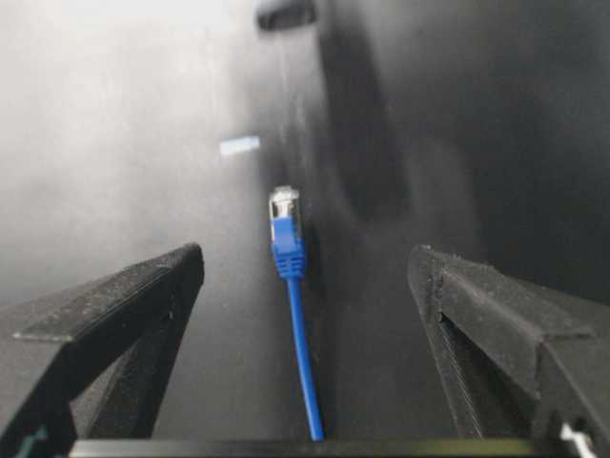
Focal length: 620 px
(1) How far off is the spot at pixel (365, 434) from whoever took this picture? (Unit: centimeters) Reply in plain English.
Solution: The spot at pixel (365, 434) sits about 21.7 centimetres away.
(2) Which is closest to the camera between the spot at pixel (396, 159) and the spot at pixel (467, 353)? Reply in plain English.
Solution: The spot at pixel (467, 353).
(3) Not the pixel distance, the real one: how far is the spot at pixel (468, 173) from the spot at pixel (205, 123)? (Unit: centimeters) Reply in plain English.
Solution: Looks like 11.3 centimetres.
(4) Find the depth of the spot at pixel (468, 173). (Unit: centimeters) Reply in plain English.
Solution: 24.5 centimetres, roughly.
